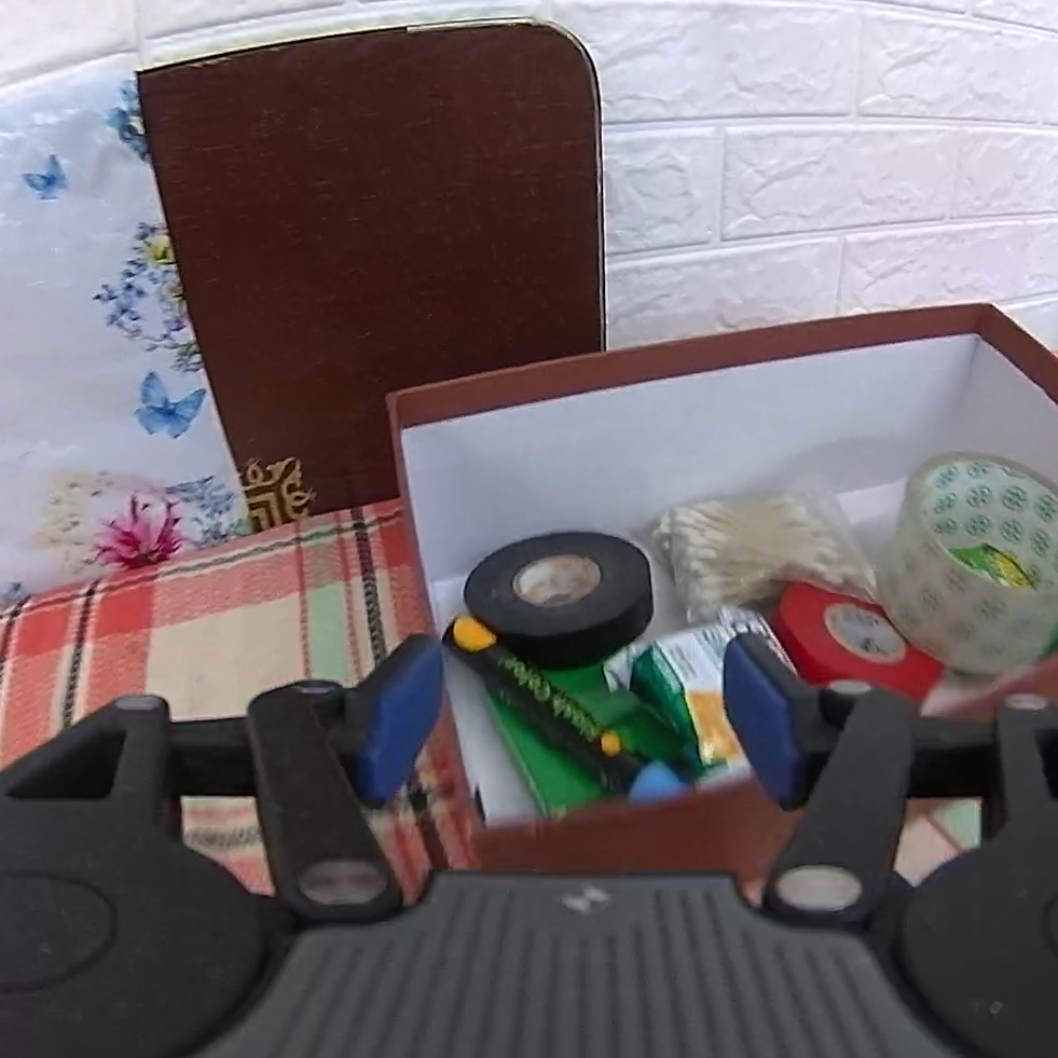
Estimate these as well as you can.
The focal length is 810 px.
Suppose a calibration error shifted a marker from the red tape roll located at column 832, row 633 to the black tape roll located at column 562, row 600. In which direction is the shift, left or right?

left

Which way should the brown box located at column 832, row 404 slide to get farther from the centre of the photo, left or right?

right

